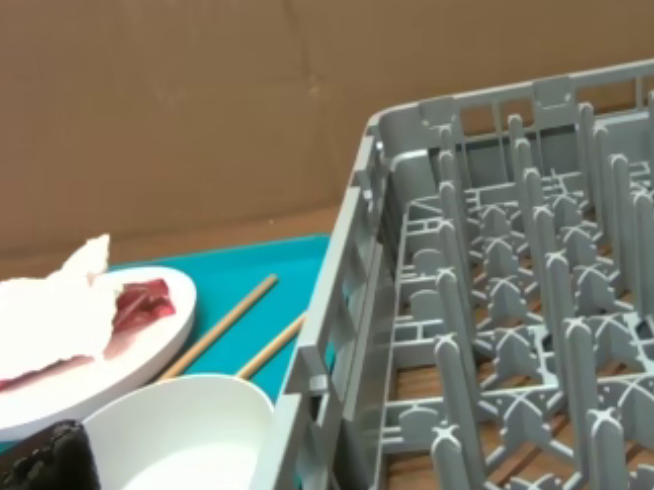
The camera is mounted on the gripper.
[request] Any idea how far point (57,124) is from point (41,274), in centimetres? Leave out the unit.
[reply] 15.0
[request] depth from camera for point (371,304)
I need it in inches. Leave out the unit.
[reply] 14.5
